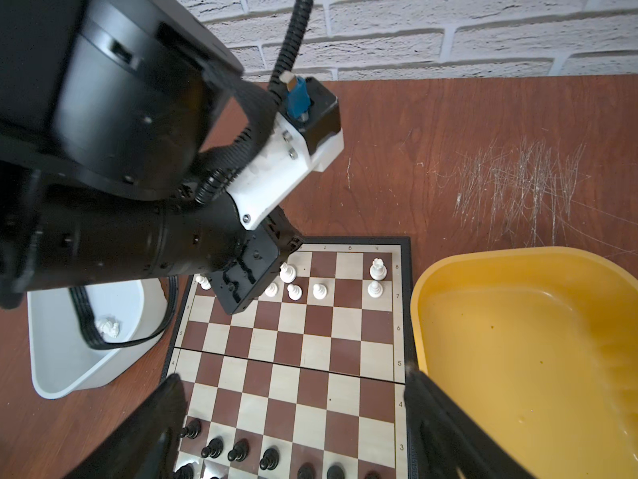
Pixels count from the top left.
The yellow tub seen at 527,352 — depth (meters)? Maybe 0.272 m.
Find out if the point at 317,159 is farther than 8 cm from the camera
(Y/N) Y
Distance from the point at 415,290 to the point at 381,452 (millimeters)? Straight line: 138 mm.
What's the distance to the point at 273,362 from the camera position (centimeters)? It's 29.9 cm away.
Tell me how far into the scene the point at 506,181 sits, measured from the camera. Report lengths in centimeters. Roughly 34.8 cm from the viewpoint.
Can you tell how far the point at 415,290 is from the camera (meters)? About 0.251 m.
